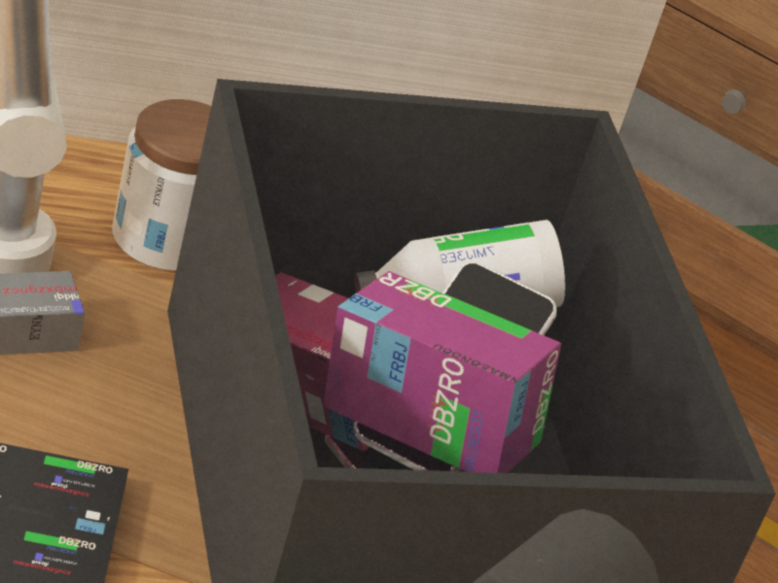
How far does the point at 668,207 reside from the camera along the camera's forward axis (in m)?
2.384

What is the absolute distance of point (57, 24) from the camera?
1900mm

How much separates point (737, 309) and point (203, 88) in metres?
0.734

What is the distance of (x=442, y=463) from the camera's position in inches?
56.04

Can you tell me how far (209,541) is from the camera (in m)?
1.470

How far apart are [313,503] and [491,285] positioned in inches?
11.63

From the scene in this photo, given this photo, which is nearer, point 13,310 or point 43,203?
point 13,310

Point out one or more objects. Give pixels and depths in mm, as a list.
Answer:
- box (441, 374): 1353 mm

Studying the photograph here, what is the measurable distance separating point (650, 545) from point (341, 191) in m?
0.410

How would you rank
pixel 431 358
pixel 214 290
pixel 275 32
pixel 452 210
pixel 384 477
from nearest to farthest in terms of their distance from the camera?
pixel 384 477
pixel 431 358
pixel 214 290
pixel 452 210
pixel 275 32

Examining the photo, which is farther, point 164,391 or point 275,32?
point 275,32

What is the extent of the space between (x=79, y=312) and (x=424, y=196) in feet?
0.894

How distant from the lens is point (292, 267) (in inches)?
64.80

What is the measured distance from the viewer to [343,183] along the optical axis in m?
1.601

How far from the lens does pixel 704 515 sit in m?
1.322

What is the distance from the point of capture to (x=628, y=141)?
2.626 m

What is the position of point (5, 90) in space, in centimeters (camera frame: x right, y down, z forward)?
(-27.6, -14.4, 154.4)

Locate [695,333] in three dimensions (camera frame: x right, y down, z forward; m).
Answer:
(0.204, 0.028, 1.427)
